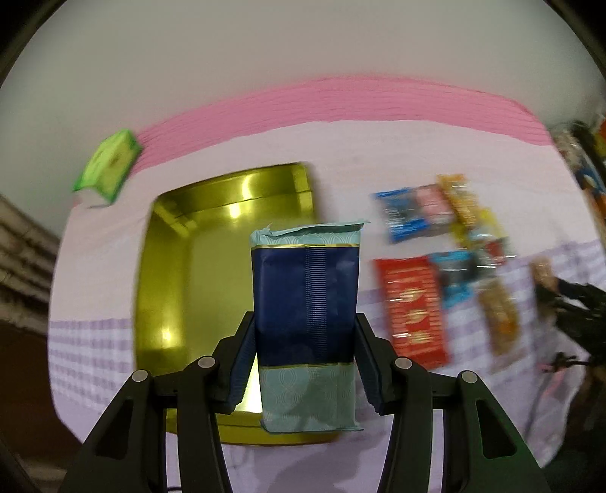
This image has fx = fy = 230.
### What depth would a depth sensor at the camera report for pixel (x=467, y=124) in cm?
28.6 cm

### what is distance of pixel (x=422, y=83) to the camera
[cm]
32.9 cm

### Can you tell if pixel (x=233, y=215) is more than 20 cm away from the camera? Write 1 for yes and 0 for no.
1

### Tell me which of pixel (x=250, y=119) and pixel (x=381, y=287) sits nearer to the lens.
Pixel (x=381, y=287)

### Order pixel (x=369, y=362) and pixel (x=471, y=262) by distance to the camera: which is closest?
Pixel (x=369, y=362)

